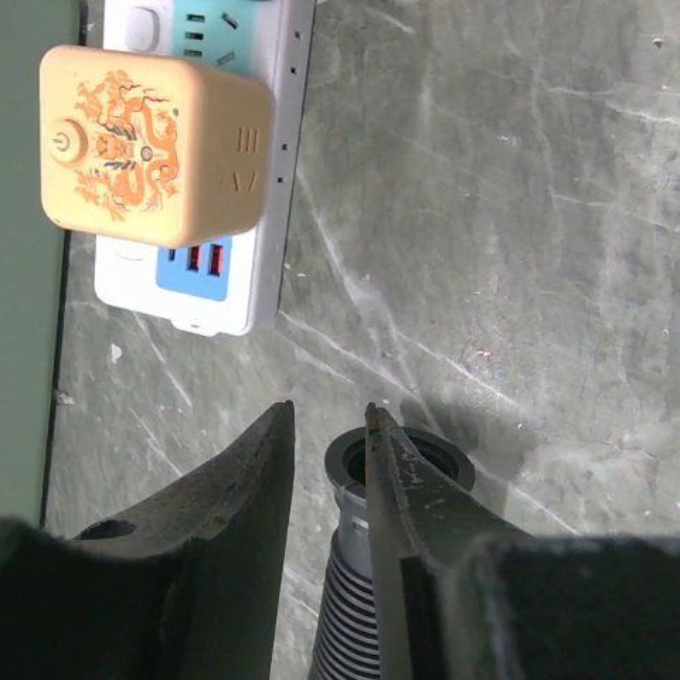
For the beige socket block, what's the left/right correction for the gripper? 5.2 cm to the left
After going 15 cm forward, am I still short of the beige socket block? Nope
